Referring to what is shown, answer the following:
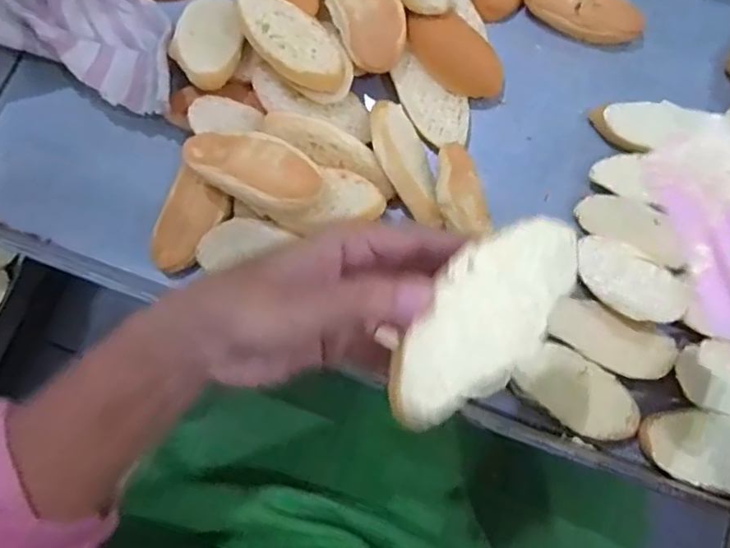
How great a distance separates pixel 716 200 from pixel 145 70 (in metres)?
0.391

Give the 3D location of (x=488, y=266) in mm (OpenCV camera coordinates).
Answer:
(52, -4, 243)

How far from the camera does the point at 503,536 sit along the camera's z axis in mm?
430

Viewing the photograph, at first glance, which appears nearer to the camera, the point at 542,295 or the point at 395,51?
the point at 542,295

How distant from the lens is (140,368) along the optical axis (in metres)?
0.293

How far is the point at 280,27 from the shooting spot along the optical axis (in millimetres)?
392

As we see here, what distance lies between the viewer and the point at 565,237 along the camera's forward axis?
0.243m

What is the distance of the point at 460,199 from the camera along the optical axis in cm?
38.3

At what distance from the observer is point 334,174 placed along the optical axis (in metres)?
0.399

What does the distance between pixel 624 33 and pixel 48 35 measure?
1.315 feet

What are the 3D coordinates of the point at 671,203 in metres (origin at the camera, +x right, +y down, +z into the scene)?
(0.115, -0.026, 0.209)

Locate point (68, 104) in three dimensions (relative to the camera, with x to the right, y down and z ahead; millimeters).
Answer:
(-216, -129, 474)

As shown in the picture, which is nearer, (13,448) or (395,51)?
(13,448)

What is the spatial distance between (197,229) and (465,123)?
197 mm

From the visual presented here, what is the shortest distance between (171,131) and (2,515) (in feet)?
0.854

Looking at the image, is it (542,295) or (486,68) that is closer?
(542,295)

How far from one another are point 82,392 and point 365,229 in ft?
0.474

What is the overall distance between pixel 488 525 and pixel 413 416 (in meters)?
0.234

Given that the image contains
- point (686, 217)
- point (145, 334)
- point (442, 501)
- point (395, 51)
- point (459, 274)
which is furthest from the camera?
point (442, 501)

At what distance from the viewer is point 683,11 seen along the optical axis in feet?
1.317

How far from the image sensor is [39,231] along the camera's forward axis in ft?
1.537

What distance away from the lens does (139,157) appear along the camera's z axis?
460mm

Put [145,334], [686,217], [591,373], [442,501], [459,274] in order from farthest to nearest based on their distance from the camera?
1. [442,501]
2. [591,373]
3. [145,334]
4. [459,274]
5. [686,217]
